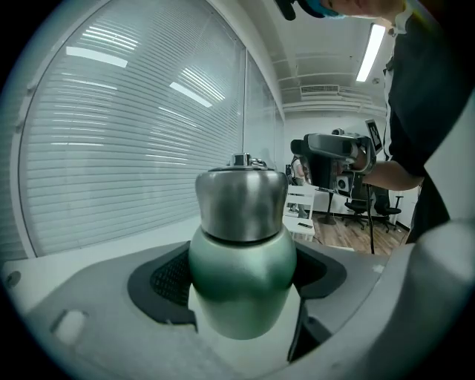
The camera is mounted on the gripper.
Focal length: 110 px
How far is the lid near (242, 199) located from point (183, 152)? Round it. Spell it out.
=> nineteen inches
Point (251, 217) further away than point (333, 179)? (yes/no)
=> no
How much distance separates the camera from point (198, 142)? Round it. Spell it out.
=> twenty inches
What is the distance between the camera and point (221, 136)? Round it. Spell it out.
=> twenty-six inches
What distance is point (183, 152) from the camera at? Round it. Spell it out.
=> eighteen inches
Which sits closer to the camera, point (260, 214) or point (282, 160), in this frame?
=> point (260, 214)
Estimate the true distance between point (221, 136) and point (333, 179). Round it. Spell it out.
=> twenty-five inches
